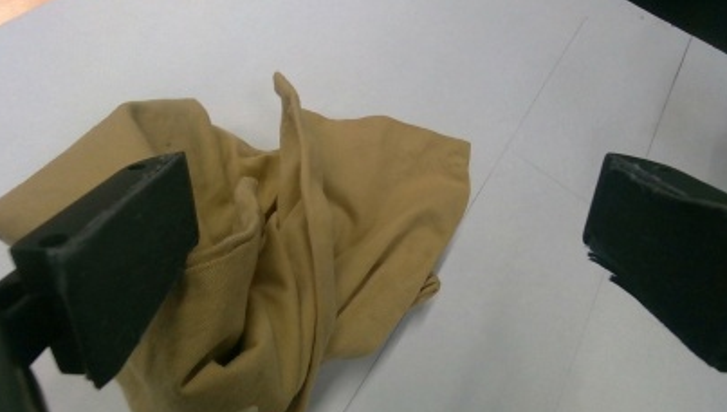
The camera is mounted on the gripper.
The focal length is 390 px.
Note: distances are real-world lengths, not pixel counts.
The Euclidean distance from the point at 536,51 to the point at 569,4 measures 8.1 cm.
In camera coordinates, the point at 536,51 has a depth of 32.1 cm.
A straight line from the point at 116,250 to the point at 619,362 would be 26.0 cm long.
